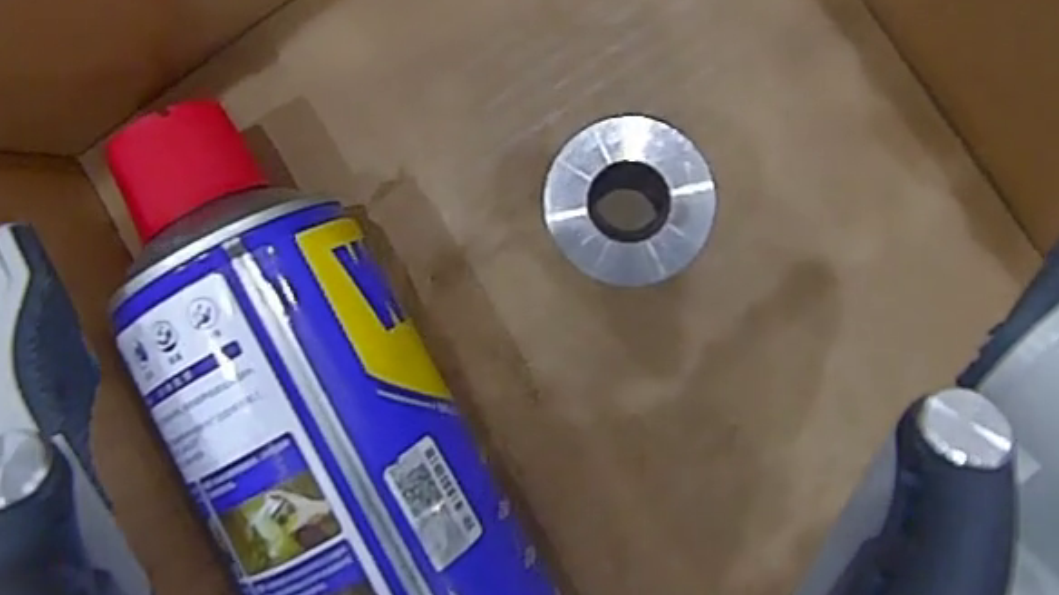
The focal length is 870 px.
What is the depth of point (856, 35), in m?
0.235
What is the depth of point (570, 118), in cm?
24.4
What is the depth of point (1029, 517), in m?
0.082
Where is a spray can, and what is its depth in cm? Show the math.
Location: (332, 445)
Opposite edges: (202, 513), (446, 381)
Apparent size = sqrt((446 - 202)**2 + (513 - 381)**2) = 277 px
True size ~ 6.1 cm
Depth = focal length * true size / apparent size = 870 * 6.1 / 277 = 19.2 cm
